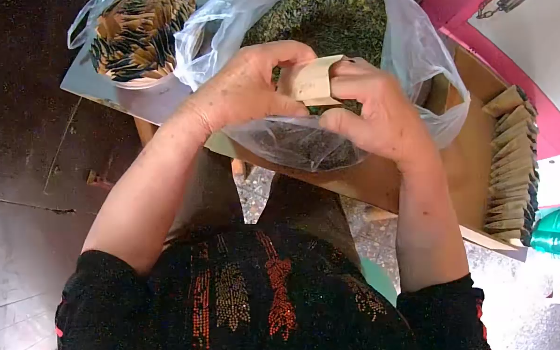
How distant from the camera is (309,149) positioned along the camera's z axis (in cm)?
37.9

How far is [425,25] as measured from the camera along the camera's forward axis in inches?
12.10

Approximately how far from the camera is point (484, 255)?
1.072 metres

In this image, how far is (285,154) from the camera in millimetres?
378

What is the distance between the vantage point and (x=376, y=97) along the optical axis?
23.2 centimetres

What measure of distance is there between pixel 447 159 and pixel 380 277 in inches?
10.81

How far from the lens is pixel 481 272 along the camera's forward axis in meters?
1.083

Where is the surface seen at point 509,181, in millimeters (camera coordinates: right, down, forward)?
(456, 11, 441)

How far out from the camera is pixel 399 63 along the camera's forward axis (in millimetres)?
360

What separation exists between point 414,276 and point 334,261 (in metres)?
0.129

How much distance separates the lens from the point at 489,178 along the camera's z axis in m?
0.491

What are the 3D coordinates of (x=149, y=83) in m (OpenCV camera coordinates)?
(-0.180, -0.124, 0.351)

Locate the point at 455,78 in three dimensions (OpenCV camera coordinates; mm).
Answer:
(225, -127, 307)

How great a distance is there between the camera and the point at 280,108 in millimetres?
285
